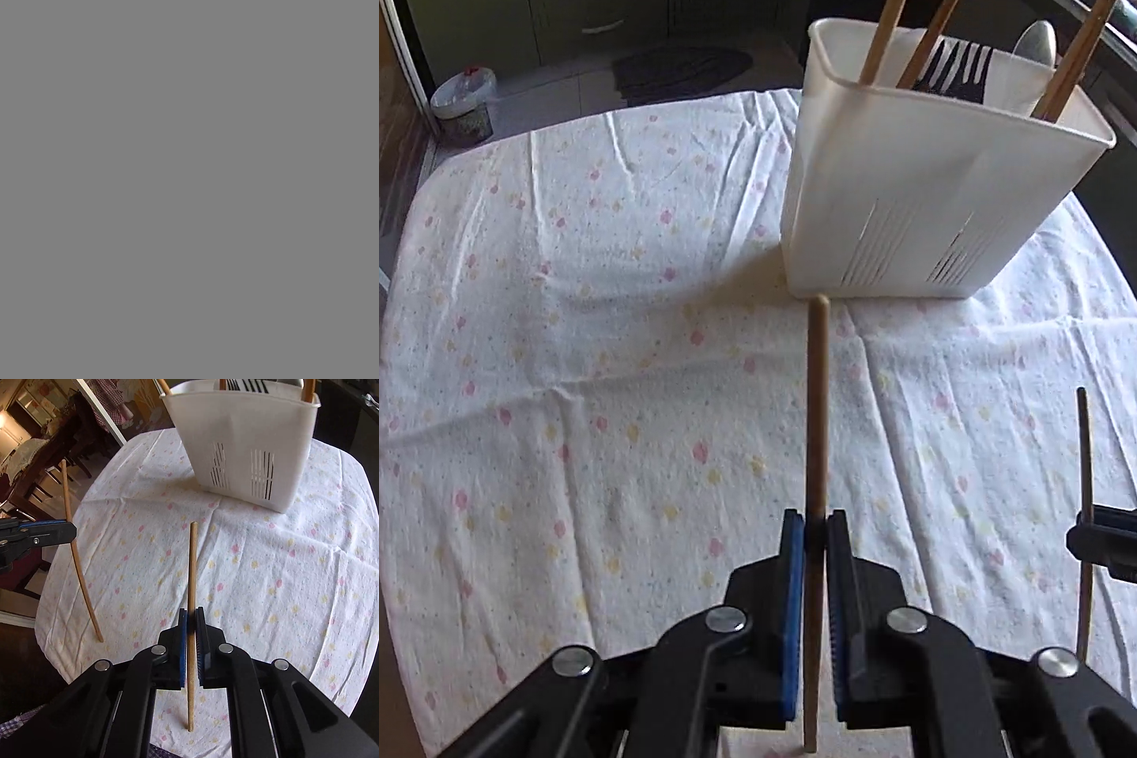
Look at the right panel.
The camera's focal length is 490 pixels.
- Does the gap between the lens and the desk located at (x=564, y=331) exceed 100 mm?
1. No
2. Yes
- 2. Yes
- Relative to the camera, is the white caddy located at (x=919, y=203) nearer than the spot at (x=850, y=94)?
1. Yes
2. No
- 2. No
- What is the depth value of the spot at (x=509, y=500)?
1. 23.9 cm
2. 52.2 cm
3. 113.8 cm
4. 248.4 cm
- 1. 23.9 cm
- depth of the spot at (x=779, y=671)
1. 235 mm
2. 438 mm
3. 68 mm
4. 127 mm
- 3. 68 mm
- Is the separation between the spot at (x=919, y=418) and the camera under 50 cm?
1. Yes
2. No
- 1. Yes
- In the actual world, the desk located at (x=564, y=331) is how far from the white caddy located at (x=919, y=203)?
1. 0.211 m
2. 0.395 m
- 1. 0.211 m
